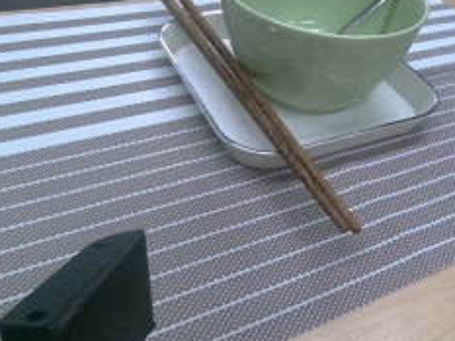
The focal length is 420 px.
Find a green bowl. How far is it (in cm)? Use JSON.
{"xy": [315, 67], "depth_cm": 22.2}
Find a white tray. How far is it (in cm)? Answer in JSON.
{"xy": [413, 96], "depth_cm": 28.7}
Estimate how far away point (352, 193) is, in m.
0.233
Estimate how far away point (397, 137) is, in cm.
27.0
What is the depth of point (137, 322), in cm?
9.1
